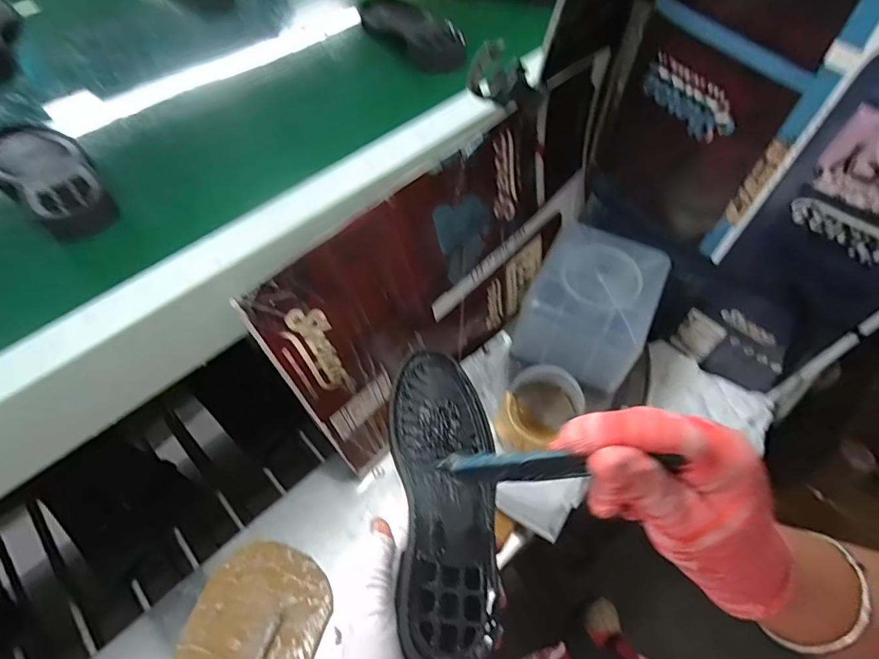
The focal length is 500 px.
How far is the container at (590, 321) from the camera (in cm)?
59.3
